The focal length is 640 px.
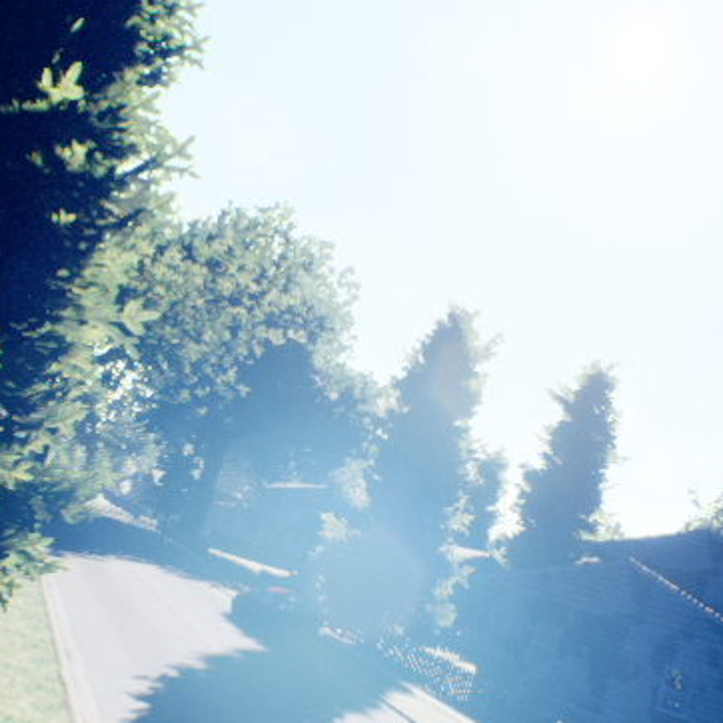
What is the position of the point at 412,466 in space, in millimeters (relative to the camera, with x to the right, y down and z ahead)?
(2288, 4701, 27149)

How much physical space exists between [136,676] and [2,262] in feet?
28.3

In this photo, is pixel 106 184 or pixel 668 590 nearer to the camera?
pixel 106 184

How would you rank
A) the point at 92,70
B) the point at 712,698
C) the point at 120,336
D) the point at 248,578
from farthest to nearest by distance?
the point at 248,578 → the point at 712,698 → the point at 92,70 → the point at 120,336

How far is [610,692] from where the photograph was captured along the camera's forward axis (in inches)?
800

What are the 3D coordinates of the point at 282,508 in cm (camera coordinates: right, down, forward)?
(-881, 1741, 7301)

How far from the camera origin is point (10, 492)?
1188 cm

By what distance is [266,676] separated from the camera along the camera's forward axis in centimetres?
1670

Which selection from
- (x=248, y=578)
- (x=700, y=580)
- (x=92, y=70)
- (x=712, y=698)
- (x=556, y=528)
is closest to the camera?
(x=92, y=70)

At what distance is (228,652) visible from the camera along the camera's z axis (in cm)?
1837

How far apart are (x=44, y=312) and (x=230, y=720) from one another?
28.0 feet

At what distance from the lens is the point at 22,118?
11.2 meters

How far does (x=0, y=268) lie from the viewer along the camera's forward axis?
12.5 meters

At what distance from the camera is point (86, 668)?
13.2m

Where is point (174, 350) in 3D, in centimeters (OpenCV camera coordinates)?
(-727, -13, 2681)

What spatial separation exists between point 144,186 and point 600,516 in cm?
4702

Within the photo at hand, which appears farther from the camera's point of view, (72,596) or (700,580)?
(700,580)

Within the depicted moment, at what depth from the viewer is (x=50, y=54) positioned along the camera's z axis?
11.9 metres

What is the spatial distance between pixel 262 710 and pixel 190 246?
51.5 metres

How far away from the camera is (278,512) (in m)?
72.7

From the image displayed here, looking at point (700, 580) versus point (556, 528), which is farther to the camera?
point (556, 528)

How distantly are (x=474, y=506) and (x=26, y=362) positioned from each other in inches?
2096

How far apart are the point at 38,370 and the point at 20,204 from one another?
306 cm
